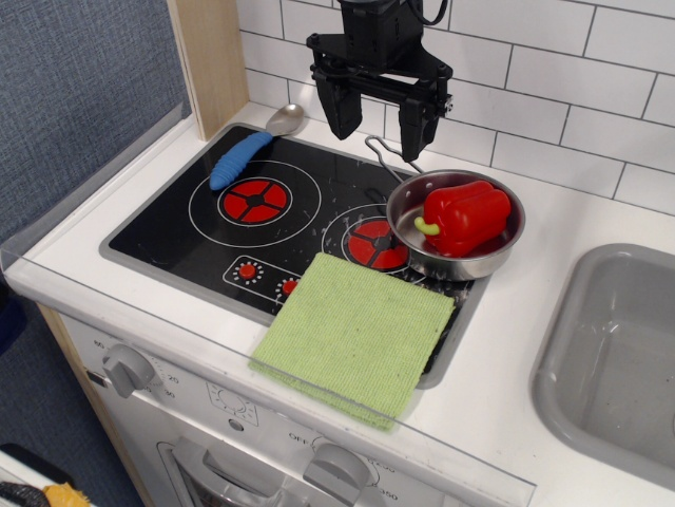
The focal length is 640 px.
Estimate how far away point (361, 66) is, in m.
0.385
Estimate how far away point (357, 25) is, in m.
0.368
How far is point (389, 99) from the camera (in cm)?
40.2
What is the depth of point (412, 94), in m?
0.383
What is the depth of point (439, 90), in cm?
37.6
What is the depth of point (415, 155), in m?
0.412
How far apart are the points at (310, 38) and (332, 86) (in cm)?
3.4
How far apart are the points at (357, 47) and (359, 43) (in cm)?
0.3
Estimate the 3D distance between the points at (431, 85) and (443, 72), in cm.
1.3
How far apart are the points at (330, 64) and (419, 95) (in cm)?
6.7
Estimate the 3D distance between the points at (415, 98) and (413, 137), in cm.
2.7
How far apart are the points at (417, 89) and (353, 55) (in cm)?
4.3
